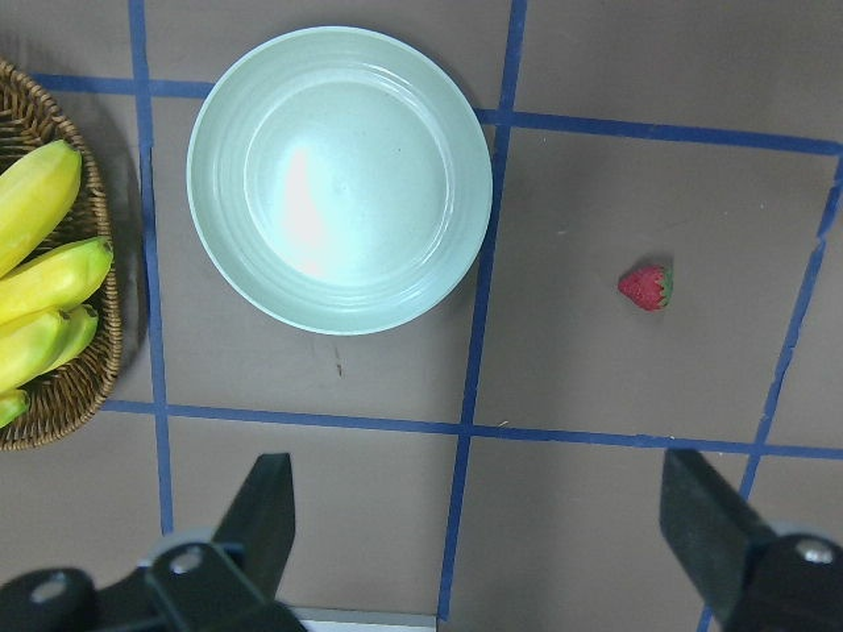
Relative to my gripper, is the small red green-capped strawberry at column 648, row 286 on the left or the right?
right
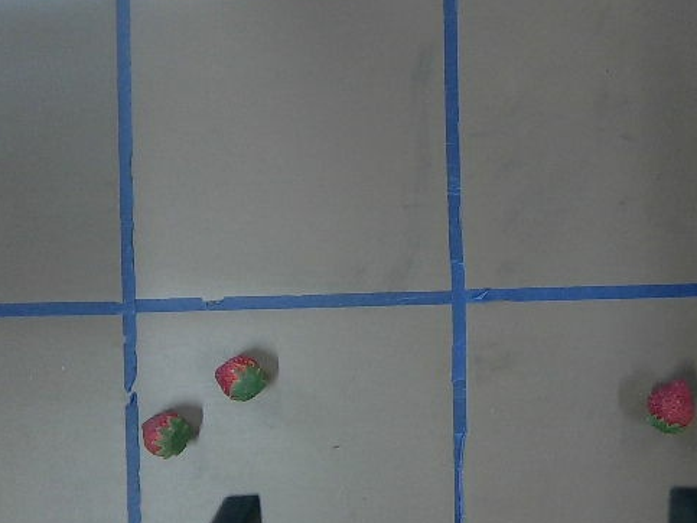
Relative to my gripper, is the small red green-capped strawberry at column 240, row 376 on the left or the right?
left
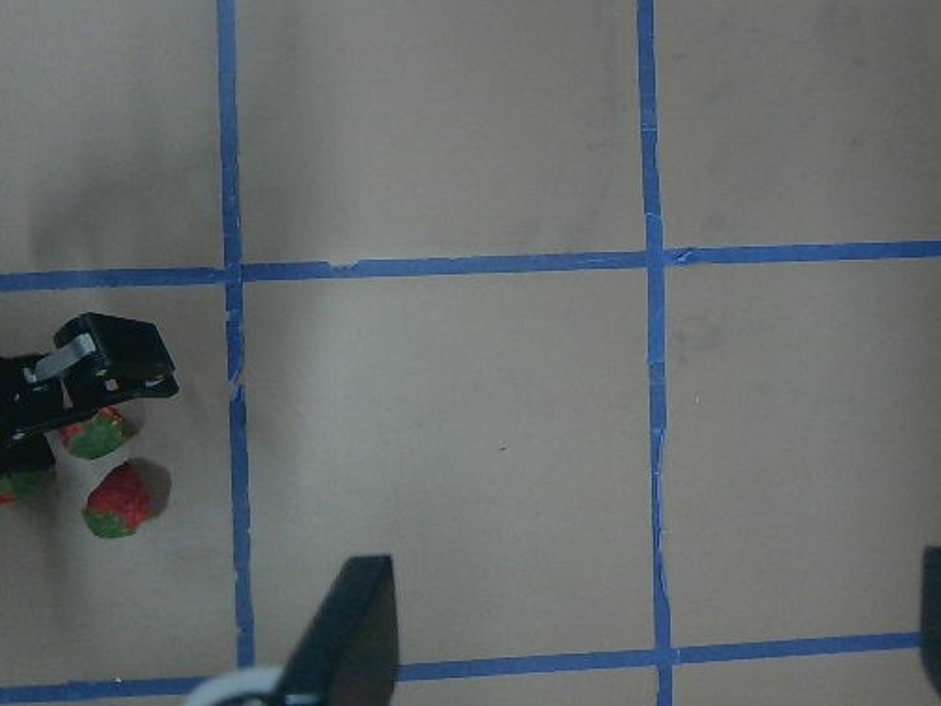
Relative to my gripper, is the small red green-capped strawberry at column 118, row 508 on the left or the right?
left
